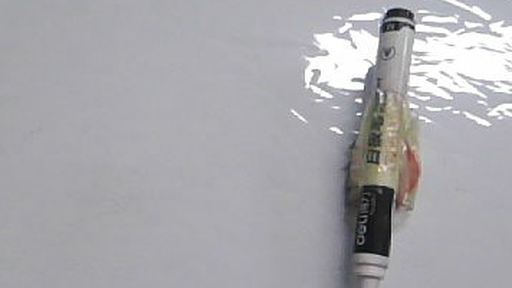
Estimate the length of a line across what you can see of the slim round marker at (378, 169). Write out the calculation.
Actual size ~ 1.4 cm
Endpoints: (362, 168), (398, 171)
Size in pixels = sqrt((398 - 362)**2 + (171 - 168)**2) = 36 px
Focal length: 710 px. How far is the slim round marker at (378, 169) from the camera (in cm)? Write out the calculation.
Distance = focal length * actual size / size in pixels = 710 * 1.4 / 36 = 27.6 cm
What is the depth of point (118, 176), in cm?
30.5
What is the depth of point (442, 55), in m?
0.327
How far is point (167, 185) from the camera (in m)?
0.304
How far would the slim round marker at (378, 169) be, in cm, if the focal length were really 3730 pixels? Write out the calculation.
Distance = focal length * actual size / size in pixels = 3730 * 1.4 / 36 = 145.1 cm
